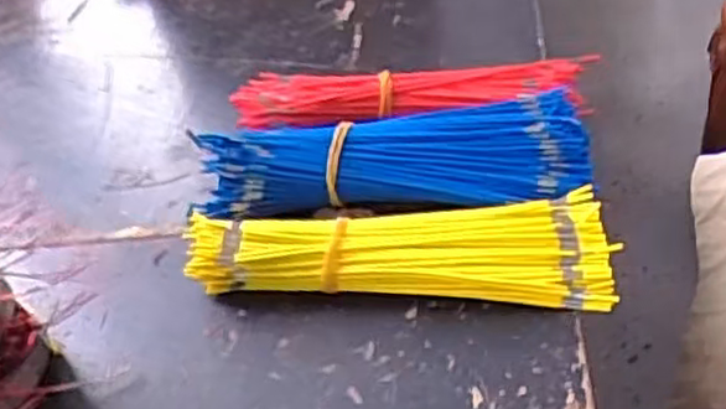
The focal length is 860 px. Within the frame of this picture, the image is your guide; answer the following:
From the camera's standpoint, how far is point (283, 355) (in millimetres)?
473

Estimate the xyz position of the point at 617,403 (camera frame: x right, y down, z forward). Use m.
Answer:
(0.323, 0.253, 1.061)

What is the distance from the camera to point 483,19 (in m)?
0.715

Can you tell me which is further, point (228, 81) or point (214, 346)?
point (228, 81)

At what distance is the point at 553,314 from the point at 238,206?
211 mm

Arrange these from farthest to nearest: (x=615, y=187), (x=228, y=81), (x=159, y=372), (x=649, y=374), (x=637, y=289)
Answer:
(x=615, y=187) → (x=637, y=289) → (x=649, y=374) → (x=228, y=81) → (x=159, y=372)

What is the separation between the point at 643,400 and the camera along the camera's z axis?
1.064 m

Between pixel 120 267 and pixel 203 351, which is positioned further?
pixel 120 267

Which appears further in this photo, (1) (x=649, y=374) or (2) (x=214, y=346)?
(1) (x=649, y=374)

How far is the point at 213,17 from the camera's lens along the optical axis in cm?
81.3

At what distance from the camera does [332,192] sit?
544 mm

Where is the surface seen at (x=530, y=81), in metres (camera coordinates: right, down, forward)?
(0.117, -0.086, 0.592)

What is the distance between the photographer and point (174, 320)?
1.690 feet

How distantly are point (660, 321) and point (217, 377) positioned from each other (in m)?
0.838

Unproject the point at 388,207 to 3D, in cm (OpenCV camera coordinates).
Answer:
(1.7, 0.2, 54.0)

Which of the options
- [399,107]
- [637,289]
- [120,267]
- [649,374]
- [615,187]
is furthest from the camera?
[615,187]

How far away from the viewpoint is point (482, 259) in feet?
1.541

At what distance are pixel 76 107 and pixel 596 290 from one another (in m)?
0.464

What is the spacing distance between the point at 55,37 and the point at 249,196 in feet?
1.241

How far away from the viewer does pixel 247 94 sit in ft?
2.091

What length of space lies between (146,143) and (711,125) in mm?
681

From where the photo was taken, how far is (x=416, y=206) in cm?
53.2

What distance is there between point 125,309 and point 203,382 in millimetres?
84
